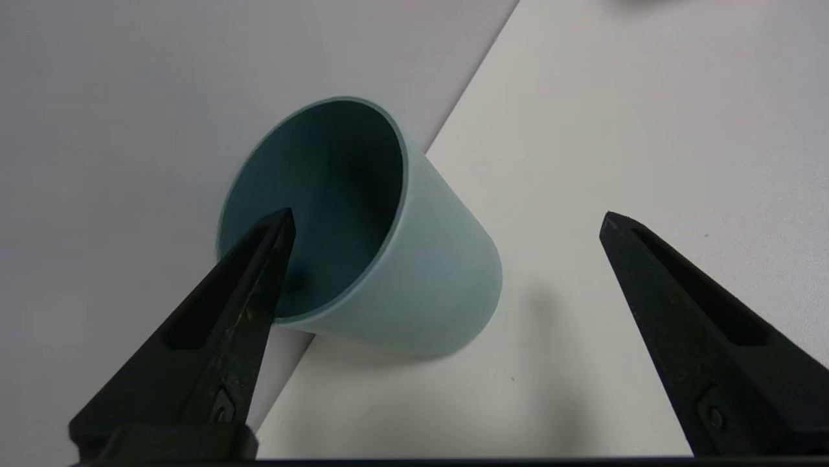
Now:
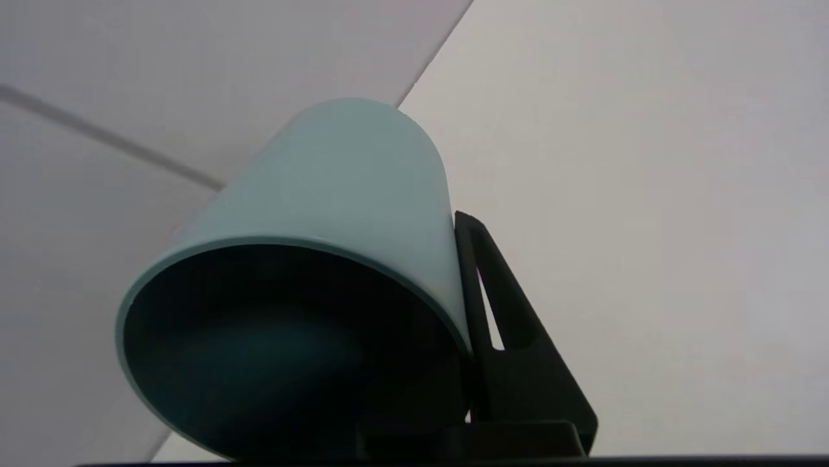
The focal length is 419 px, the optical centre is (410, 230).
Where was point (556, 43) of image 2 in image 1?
[594, 191]
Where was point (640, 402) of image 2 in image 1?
out of view
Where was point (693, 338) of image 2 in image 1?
out of view
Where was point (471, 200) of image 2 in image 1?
out of view
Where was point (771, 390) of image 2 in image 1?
out of view
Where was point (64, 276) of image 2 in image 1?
out of view
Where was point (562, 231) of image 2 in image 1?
out of view
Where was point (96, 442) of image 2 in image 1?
out of view
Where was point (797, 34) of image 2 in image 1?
out of view
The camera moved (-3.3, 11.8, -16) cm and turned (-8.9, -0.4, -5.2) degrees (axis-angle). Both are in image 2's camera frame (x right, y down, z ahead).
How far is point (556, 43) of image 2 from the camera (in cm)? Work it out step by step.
In image 1: (594, 191)
Lens distortion: small
With the camera's turn undone = (594, 191) rotated by (8.9, 0.4, 5.2) degrees = (608, 141)
Disparity in y = 141 − 43 = 98 px
Pixels from centre = 141 − 230 = -89 px
Depth = (focal length × move down − pixels from centre × move ahead) ÷ disparity = (419 × 11.8 − (-89) × (-16)) ÷ 98 = (4944.2 − 1424) ÷ 98 = 3520.2 ÷ 98 = 35.9 cm
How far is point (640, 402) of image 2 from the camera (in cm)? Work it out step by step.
In image 1: out of view, so can't triangulate
Depth by eye ≈ 26.2 cm
